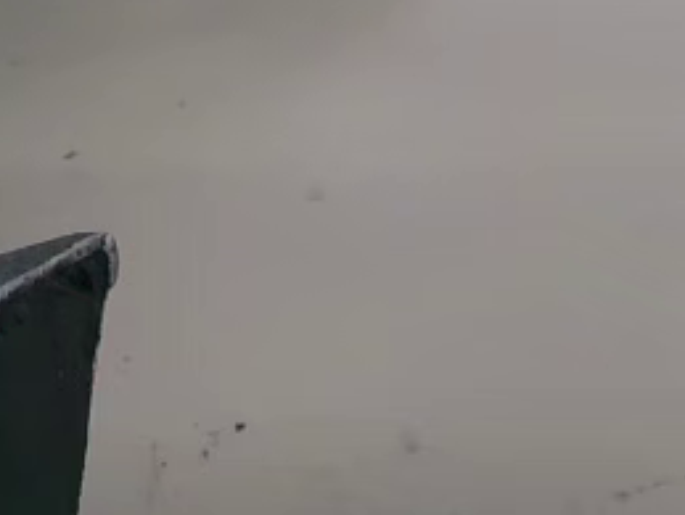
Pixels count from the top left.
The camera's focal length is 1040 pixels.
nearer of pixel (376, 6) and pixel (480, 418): Pixel (480, 418)
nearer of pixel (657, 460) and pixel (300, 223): Pixel (657, 460)
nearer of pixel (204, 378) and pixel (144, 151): Pixel (204, 378)
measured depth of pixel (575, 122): 281 mm
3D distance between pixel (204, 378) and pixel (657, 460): 99 mm
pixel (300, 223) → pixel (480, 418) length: 67 mm
